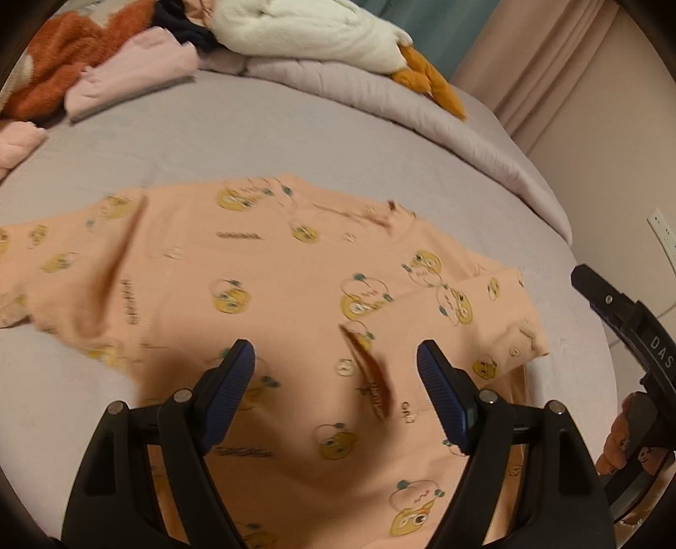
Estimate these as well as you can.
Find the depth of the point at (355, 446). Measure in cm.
12.6 centimetres.
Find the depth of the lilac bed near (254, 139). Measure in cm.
26.0 centimetres.
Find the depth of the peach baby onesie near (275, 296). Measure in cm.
16.3 centimetres.
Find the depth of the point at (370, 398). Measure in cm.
14.7 centimetres.
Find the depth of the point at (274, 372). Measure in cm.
13.6 centimetres.
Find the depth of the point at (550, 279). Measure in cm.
37.1 centimetres.
